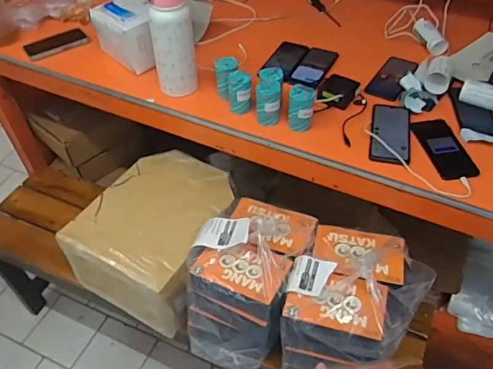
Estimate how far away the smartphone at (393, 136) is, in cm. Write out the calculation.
Opposite edges: (389, 105), (389, 163)
Actual size parallel to the image plane ≈ 11.6 cm
Size in the image = 163 - 105 = 58 px
Focal length ≈ 470 px
Depth = focal length × actual size / size in the image = 470 × 11.6 / 58 = 94.0 cm
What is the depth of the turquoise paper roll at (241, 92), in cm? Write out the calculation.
Opposite edges: (239, 70), (239, 114)
Actual size parallel to the image plane ≈ 9.6 cm
Size in the image = 114 - 70 = 44 px
Depth = focal length × actual size / size in the image = 470 × 9.6 / 44 = 102.5 cm
